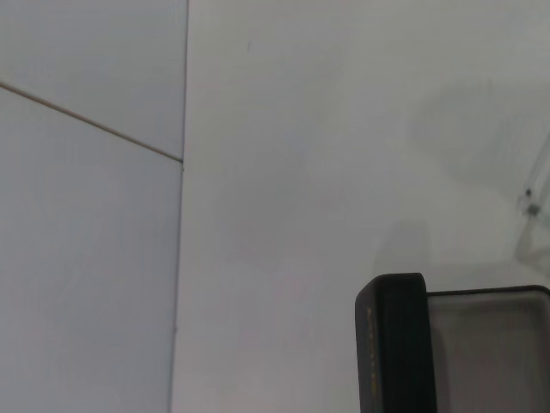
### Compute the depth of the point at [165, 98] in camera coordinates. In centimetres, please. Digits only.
44.6

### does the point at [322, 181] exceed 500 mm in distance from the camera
no

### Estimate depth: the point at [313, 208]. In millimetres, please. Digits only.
346

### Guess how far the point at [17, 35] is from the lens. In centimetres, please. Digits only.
35.4

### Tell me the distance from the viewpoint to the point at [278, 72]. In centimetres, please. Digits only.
40.5

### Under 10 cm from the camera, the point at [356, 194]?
no

